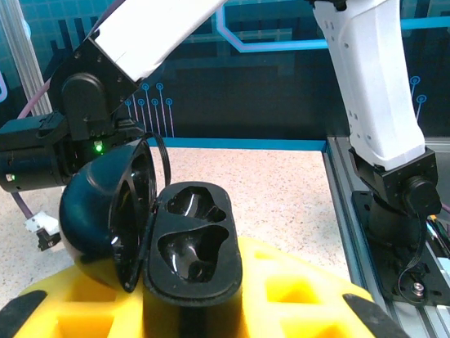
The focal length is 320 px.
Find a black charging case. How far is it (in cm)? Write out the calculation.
Pixel: (124, 231)
Endpoints: (72, 180), (239, 284)
Apparent size = sqrt((239 - 72)^2 + (284 - 180)^2) = 197 px
Physical size: about 4.0 cm
Distance = focal length * physical size / apparent size = 320 * 4.0 / 197 = 6.5 cm
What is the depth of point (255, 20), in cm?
64.6
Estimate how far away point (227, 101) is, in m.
0.737
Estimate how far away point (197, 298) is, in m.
0.055
